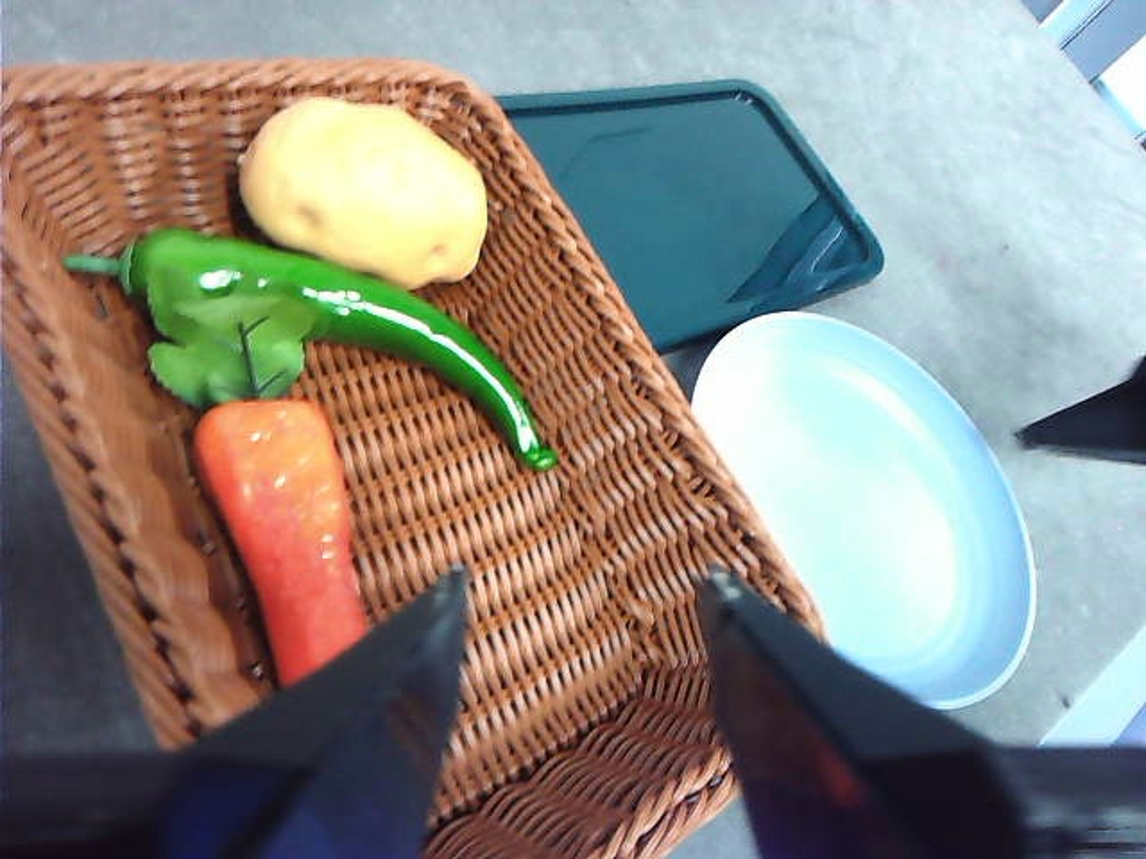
In this photo, which way must the slim green pepper seen at column 360, row 321 travel vertically to reach the wicker basket seen at column 609, row 539: up or down?
=> down
If the wicker basket seen at column 609, row 539 marks the destination, how far should the dark tray seen at column 690, row 199 travel left/right, up/down and forward/back as the camera sees it? Answer in metres.
=> left 0.051 metres, down 0.177 metres, back 0.149 metres
In comparison to the dark tray seen at column 690, row 199, how is the potato seen at column 362, row 190 placed relative to the camera: closer or farther?
=> closer
Express, in the camera's frame, the shift needed to bring the carrot seen at column 283, row 530 to the location of the dark tray seen at column 690, row 199: left/right, up/down, forward/back. Answer in metres.
=> right 0.150 metres, up 0.164 metres, forward 0.228 metres
